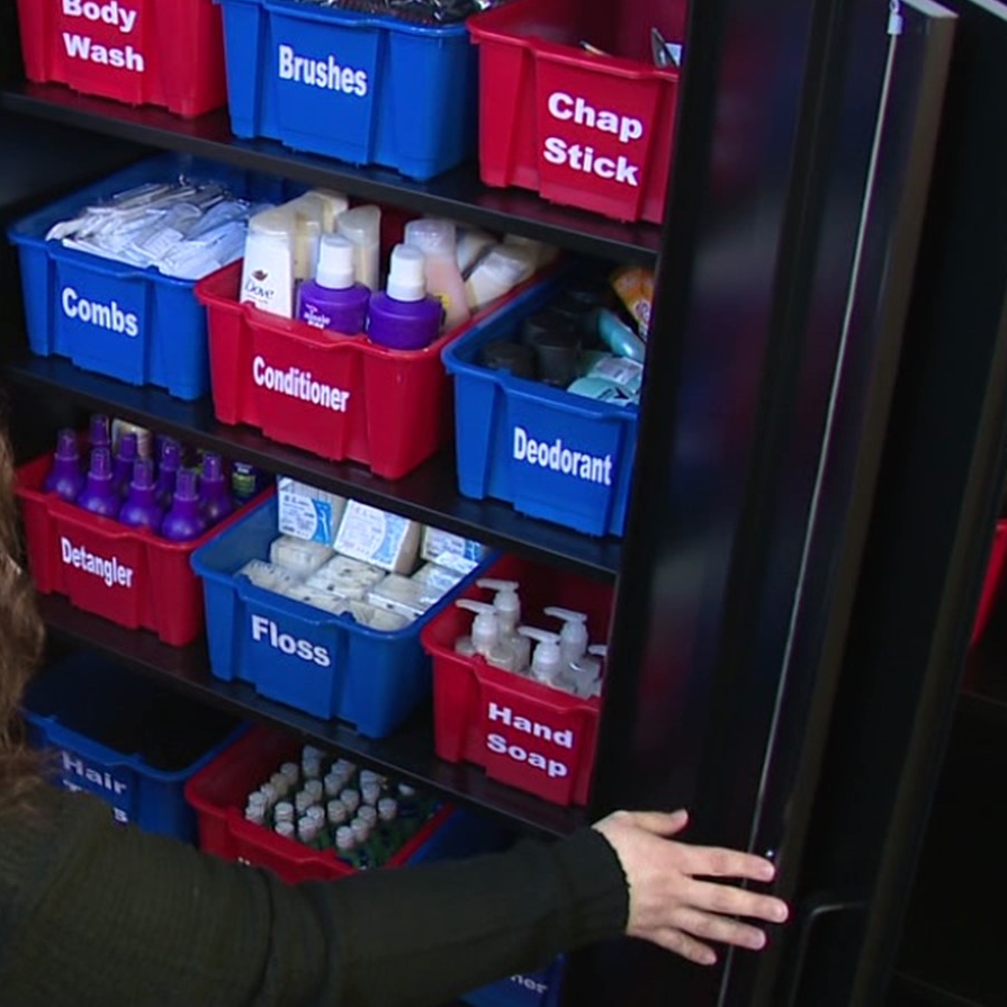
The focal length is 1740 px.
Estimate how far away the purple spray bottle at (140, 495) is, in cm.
234.8
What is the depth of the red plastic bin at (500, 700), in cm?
208.4
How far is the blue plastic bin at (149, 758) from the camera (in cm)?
258.2
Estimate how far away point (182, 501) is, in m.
2.30
